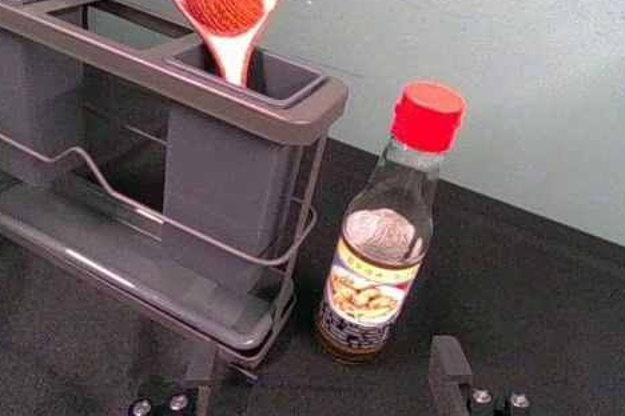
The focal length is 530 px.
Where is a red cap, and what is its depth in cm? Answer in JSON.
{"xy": [428, 114], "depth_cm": 23.3}
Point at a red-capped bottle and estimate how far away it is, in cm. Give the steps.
Position in the image: (386, 235)
Edges: (347, 210), (431, 233)
Span in the image = sqrt((431 - 347)**2 + (233 - 210)**2) = 87 px
Actual span ~ 4.4 cm
Distance from the camera = focal length * actual span / span in the image = 530 * 4.4 / 87 = 26.8 cm
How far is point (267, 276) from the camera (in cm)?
32.2
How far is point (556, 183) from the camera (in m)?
0.785
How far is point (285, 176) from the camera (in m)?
0.252
